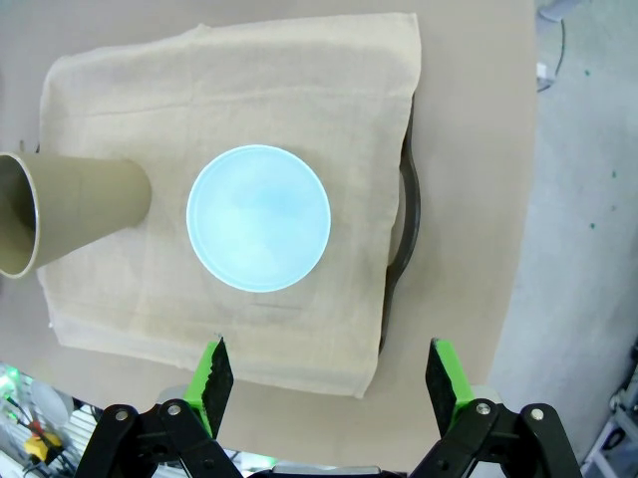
Tell me the width of the light blue bowl at (257, 209) in the real world. Report lengths in cm. 11.4cm.
